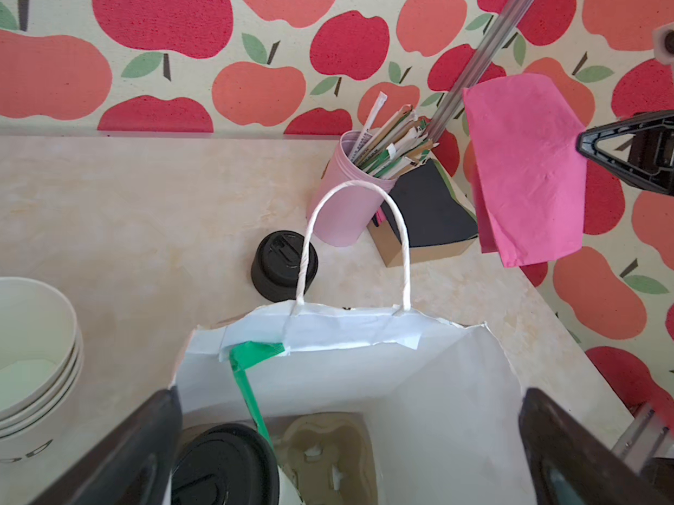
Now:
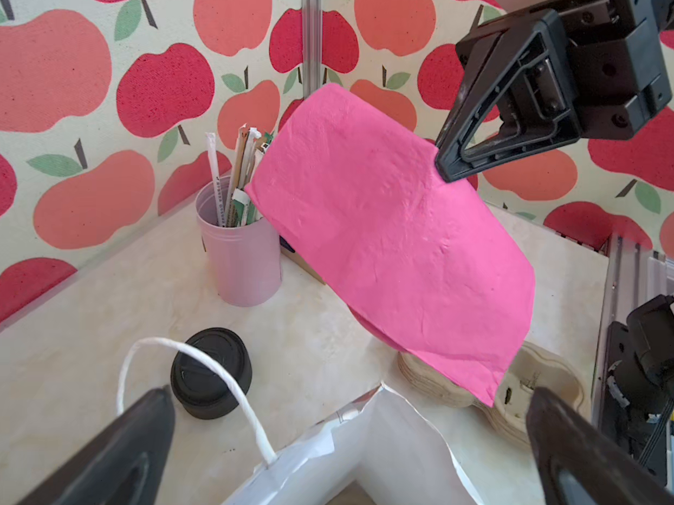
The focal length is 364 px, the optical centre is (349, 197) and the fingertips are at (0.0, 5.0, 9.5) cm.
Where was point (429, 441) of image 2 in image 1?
[500, 386]
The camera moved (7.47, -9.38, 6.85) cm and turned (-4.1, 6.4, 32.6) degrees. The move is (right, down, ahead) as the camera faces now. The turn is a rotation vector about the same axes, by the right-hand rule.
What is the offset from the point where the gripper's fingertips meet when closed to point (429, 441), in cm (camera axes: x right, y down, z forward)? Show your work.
Same point in image 1: (500, 386)
Lens distortion: small
Corrected for the turn = (500, 386) rotated by (4.1, -6.4, -32.6) degrees = (517, 256)
Parallax in y = 256 - 441 = -185 px
Pixels from centre = 256 - 197 = 59 px
Depth = (focal length · move down - pixels from centre · move ahead) / parallax = (364 · (-9.38) - 59 · 6.85) / (-185) = (-3414.32 - 404.15) / (-185) = -3818.47 / (-185) = 20.6 cm
Right of the camera ≈ 4.6 cm
Down from the camera ≈ 13.0 cm
Offset = (right, down, depth) - fingertips = (4.6, 13.0, 20.6) - (0.0, 5.0, 9.5) = (4.6, 8.0, 11.1) cm
Would the fingertips close on that exact spot? no
